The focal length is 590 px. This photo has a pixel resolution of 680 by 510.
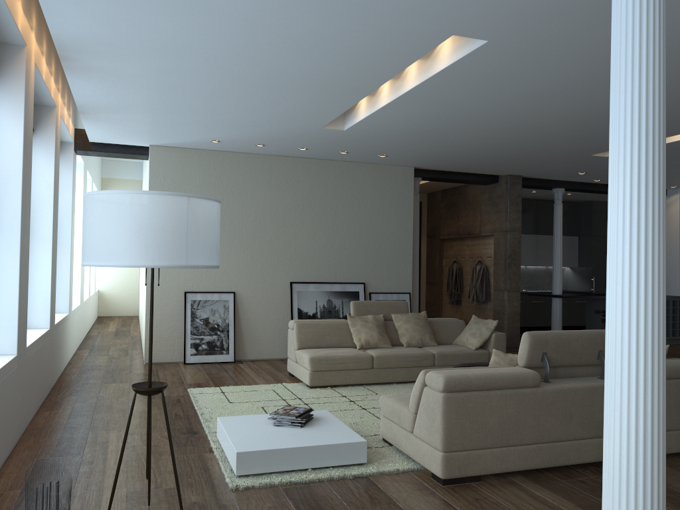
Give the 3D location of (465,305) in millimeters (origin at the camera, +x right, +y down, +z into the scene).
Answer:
(2431, 968, 11375)

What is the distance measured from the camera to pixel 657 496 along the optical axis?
179 centimetres

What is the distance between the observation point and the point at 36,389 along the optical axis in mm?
5347

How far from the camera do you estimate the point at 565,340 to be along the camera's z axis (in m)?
4.24

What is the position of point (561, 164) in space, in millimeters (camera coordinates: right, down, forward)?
(3367, -1378, 8953)

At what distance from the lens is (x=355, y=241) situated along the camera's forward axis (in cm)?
906

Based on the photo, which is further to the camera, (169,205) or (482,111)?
(482,111)

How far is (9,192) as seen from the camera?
4.38 m

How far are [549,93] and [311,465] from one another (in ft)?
12.6

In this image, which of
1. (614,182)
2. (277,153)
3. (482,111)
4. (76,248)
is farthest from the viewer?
(76,248)

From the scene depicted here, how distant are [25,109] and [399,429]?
12.1 feet

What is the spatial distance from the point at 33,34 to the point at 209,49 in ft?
4.94

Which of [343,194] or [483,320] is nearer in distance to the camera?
[483,320]

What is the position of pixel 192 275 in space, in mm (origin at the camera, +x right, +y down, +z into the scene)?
(-2060, 293, 8250)

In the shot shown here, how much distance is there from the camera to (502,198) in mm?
10155

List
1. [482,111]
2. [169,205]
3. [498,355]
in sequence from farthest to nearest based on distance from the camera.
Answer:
[482,111] → [498,355] → [169,205]

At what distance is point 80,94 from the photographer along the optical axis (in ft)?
18.7

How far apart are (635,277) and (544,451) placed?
254cm

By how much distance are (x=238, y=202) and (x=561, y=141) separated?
4.42 metres

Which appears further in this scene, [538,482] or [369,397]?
[369,397]

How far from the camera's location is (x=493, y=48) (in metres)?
4.30

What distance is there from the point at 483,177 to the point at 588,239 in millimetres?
4746

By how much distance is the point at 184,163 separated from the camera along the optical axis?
27.0 feet
